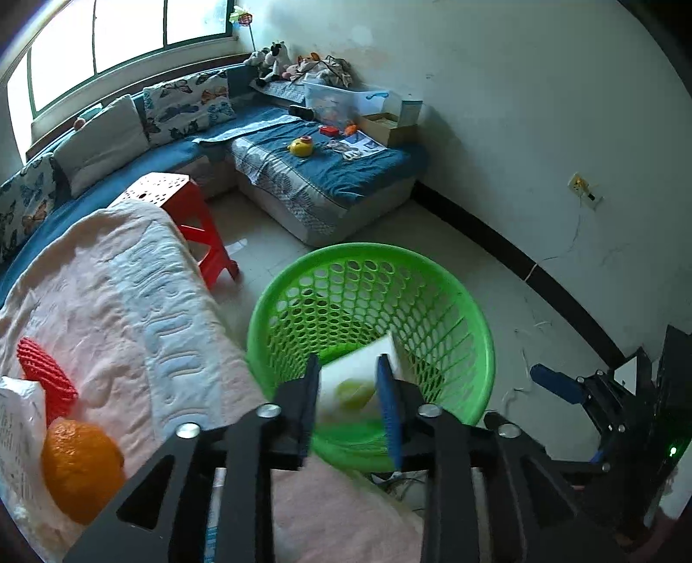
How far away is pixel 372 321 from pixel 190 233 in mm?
867

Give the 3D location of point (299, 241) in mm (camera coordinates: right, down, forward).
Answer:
(-209, -244, 1201)

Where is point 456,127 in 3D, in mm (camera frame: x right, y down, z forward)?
(559, -843, 1062)

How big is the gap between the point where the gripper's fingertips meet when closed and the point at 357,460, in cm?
12.2

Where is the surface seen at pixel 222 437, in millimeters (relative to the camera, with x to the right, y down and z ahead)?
(-40, 46, 71)

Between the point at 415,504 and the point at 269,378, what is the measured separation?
2.539ft

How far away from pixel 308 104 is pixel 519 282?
5.169 ft

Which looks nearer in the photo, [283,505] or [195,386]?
[283,505]

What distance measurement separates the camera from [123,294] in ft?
0.736

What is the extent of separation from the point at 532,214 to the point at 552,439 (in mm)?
1055

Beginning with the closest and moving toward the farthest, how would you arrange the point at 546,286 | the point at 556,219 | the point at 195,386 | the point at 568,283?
the point at 195,386
the point at 556,219
the point at 568,283
the point at 546,286

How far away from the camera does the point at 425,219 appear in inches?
56.28

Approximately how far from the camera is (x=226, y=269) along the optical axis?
1.000 meters

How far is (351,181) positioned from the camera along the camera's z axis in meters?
0.957

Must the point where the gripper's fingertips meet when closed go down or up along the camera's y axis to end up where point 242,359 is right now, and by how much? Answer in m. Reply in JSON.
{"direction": "down", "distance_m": 0.022}

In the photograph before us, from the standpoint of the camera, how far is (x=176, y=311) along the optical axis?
0.739ft

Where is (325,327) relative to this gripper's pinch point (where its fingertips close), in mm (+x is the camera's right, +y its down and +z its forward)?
(-32, 19, 308)

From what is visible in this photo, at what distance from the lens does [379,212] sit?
4.196 ft

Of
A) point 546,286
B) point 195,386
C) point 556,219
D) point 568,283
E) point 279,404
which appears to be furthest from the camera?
point 546,286

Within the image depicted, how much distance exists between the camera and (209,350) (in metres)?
0.209

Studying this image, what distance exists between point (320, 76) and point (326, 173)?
0.895 metres

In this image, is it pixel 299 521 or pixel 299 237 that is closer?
pixel 299 521

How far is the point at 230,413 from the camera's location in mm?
180

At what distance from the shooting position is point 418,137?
4.089 feet

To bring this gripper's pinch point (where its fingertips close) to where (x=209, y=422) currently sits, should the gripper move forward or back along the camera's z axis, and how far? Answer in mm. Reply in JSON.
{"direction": "forward", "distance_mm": 42}

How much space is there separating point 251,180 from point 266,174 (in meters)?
0.113

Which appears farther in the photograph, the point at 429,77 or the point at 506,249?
the point at 506,249
